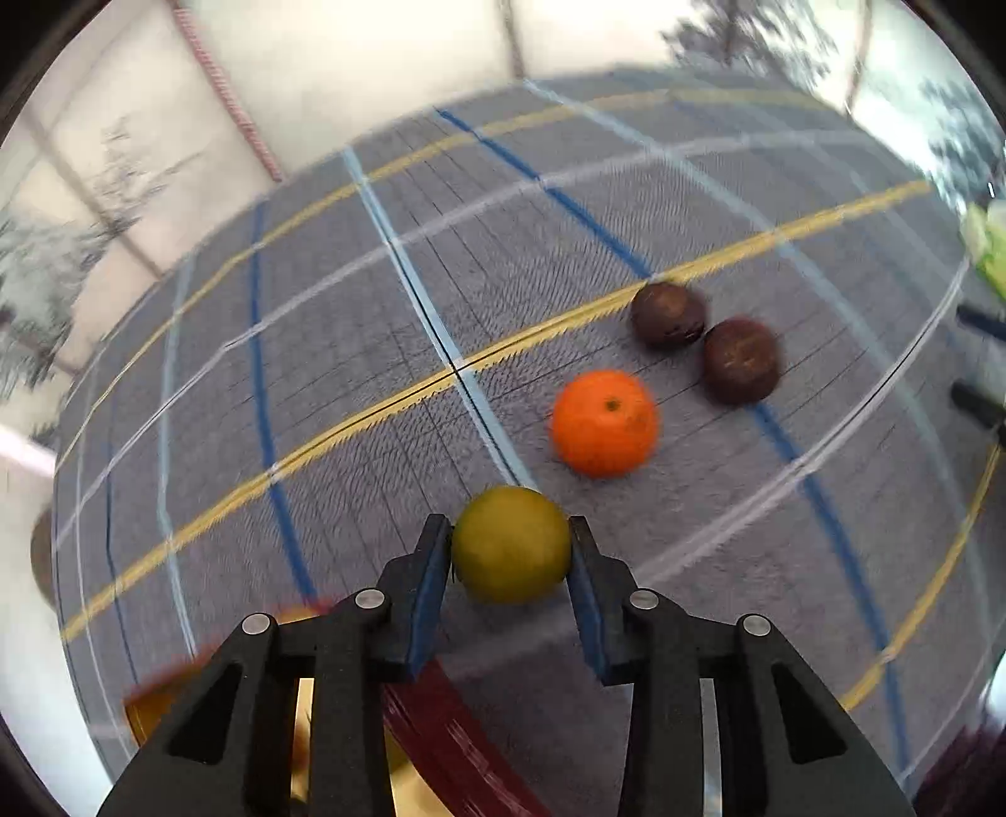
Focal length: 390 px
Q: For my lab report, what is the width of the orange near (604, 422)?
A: 3.8 cm.
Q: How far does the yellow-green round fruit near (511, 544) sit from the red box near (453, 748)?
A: 6.9 cm.
